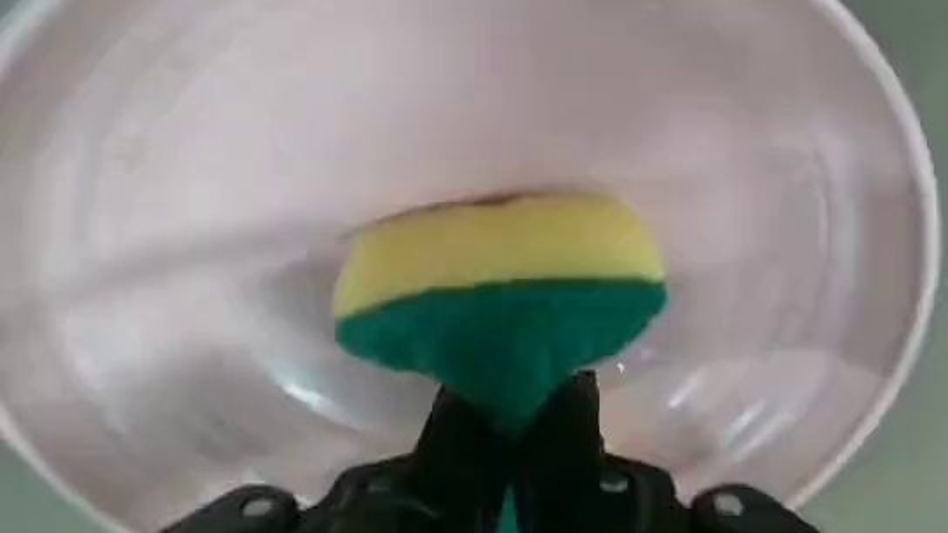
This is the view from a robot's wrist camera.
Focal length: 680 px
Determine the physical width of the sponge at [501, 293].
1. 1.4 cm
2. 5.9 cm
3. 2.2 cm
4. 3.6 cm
2
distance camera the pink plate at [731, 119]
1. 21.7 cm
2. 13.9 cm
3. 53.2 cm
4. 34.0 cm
2
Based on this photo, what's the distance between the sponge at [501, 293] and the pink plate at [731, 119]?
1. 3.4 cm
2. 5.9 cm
2
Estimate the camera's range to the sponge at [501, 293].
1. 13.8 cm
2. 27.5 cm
1
